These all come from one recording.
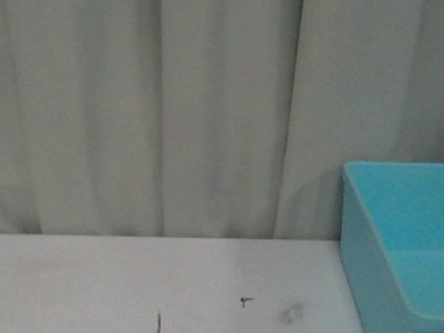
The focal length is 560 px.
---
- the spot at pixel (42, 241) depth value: 59.7 centimeters
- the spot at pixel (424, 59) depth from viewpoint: 51.8 centimeters
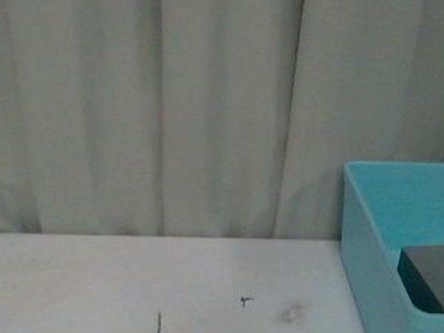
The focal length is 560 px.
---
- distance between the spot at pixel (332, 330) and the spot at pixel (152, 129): 25.2 centimeters
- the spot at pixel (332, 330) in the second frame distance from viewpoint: 47.7 centimeters
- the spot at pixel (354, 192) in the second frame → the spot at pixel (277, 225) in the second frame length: 12.1 centimeters
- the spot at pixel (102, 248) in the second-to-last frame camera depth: 58.5 centimeters
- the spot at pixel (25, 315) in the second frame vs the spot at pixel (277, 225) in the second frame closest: the spot at pixel (25, 315) in the second frame
